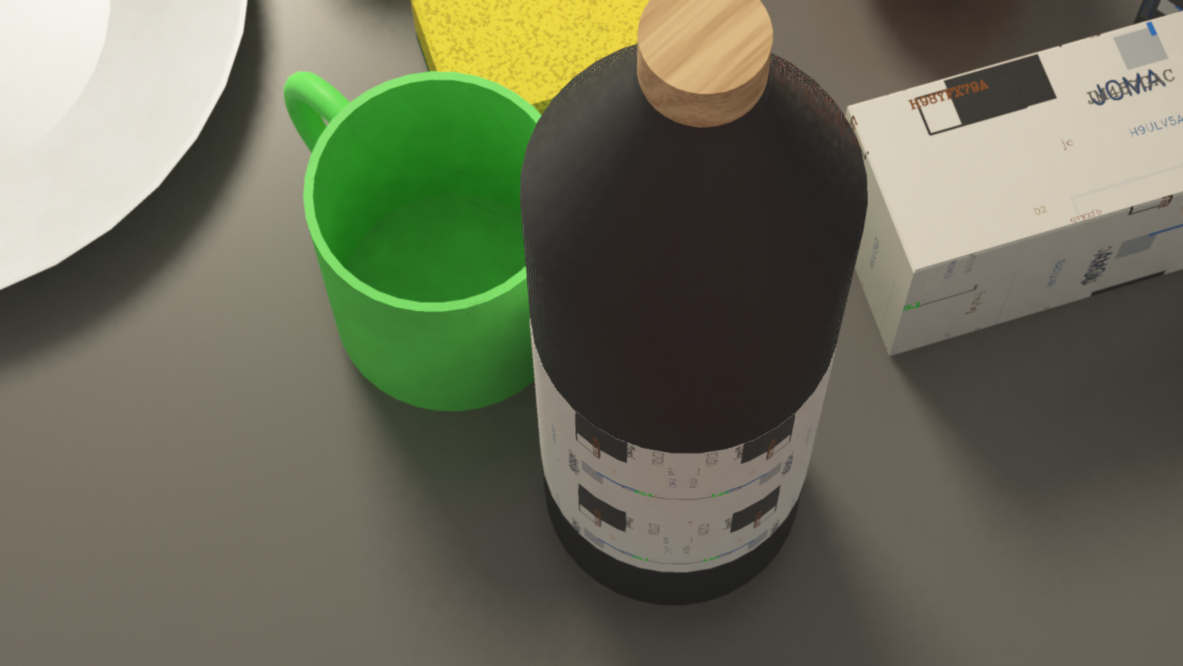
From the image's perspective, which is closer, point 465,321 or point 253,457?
point 465,321

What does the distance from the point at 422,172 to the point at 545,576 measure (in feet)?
0.489

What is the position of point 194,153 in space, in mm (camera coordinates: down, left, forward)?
(-66, 145, 859)

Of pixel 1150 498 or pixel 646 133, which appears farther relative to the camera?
pixel 1150 498

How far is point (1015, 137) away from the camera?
77.7 cm

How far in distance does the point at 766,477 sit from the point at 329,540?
18.2cm

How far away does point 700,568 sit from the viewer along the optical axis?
0.755 metres

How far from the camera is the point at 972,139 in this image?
2.547 ft

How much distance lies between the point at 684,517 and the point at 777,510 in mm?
46

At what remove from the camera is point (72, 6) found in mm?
878

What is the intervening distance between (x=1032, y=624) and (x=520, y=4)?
281 mm

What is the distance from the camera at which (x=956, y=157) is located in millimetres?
774

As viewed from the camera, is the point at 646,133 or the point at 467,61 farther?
the point at 467,61

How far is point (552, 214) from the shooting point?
579mm

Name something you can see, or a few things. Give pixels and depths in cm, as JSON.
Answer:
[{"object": "bottle", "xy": [686, 297], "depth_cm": 56.8}]

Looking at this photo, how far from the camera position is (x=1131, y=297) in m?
0.835

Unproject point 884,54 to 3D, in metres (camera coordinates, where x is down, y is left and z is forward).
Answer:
(-0.103, -0.109, 0.872)

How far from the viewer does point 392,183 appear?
82.7 centimetres
